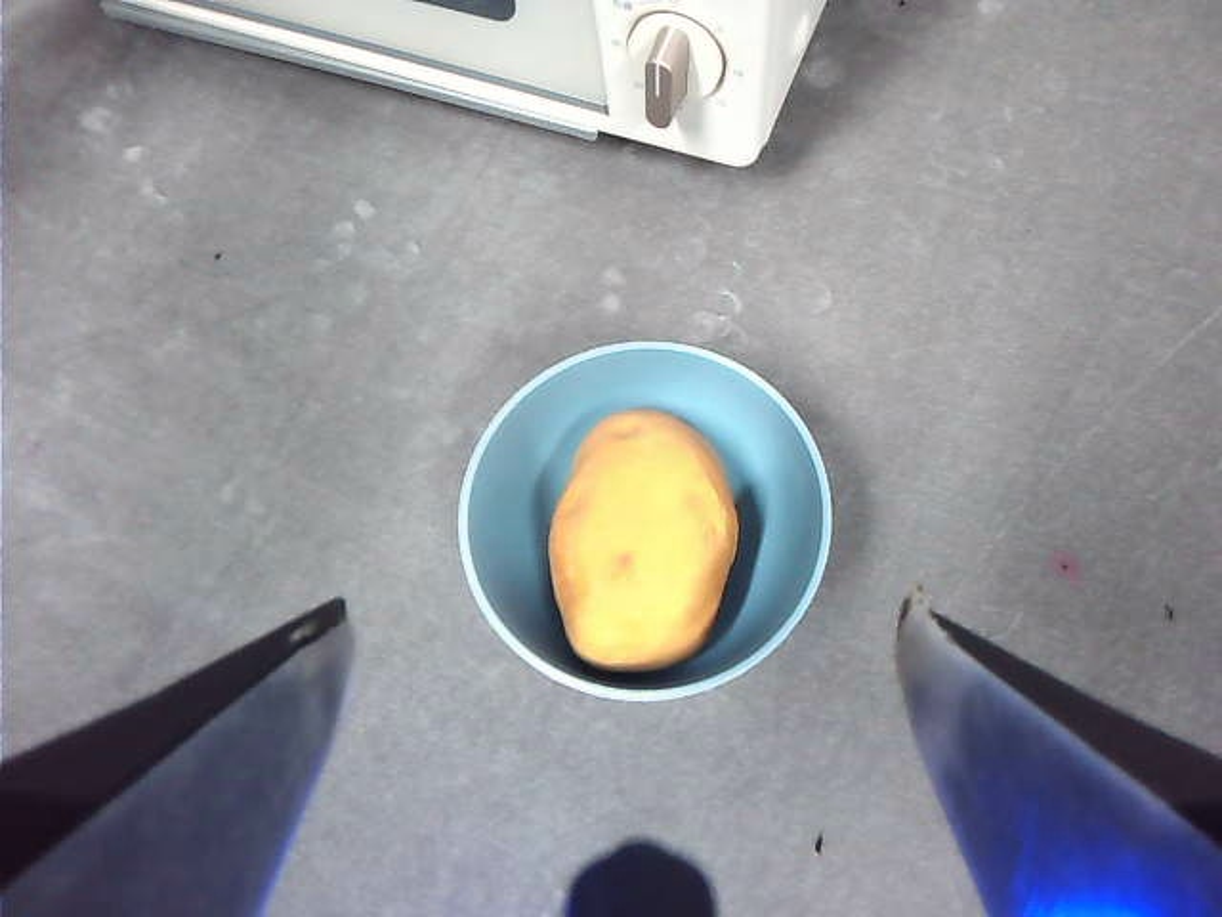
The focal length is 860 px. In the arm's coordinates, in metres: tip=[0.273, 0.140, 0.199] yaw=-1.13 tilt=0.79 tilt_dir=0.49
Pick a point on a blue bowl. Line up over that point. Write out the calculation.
Blue bowl: at (501, 554)
Going straight down, the gripper lands at: (647, 746)
Gap right in the picture ≈ -0.050 m
Gap up in the picture ≈ 0.059 m
Picture right, in the arm's axes = (cos(yaw), sin(yaw)) = (cos(-1.13), sin(-1.13)) = (0.427, -0.904)
Picture up, in the arm's axes = (-sin(yaw), cos(yaw)) = (0.904, 0.427)
Move = gap right * picture right + gap up * picture up = -0.050 * (0.427, -0.904) + 0.059 * (0.904, 0.427) = (0.032, 0.070) m
Goal = tip + move = (0.273, 0.140) + (0.032, 0.070) = (0.305, 0.210) m
Length of the move = sqrt(0.032^2 + 0.070^2) = 0.077 m
Lined up before moving (within 0.02 m)? 0.077 >= 0.02, so no
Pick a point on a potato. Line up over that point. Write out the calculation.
Potato: at (644, 537)
Going straight down, the gripper lands at: (647, 746)
Gap right in the picture ≈ 0.000 m
Gap up in the picture ≈ 0.057 m
Picture right, in the arm's axes = (cos(yaw), sin(yaw)) = (cos(-1.13), sin(-1.13)) = (0.427, -0.904)
Picture up, in the arm's axes = (-sin(yaw), cos(yaw)) = (0.904, 0.427)
Move = gap right * picture right + gap up * picture up = 0.000 * (0.427, -0.904) + 0.057 * (0.904, 0.427) = (0.052, 0.024) m
Goal = tip + move = (0.273, 0.140) + (0.052, 0.024) = (0.325, 0.164) m
Length of the move = sqrt(0.052^2 + 0.024^2) = 0.057 m
Lined up before moving (within 0.02 m)? 0.057 >= 0.02, so no
